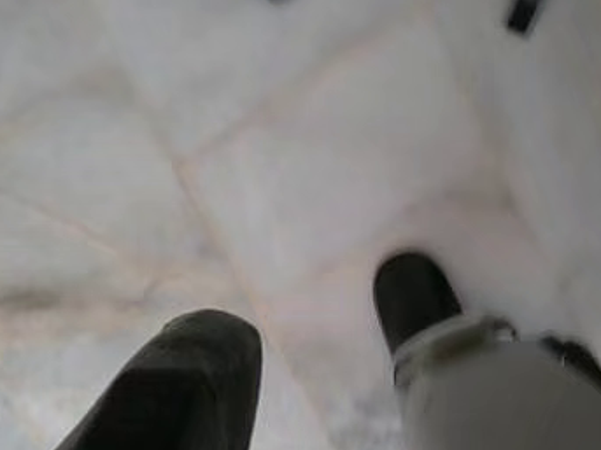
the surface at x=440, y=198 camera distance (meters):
0.630
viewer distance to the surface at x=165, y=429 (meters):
0.068
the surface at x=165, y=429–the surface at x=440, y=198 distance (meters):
0.580
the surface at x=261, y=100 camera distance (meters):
0.653
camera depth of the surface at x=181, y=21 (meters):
0.664
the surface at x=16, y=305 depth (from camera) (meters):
0.683
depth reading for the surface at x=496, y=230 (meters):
0.622
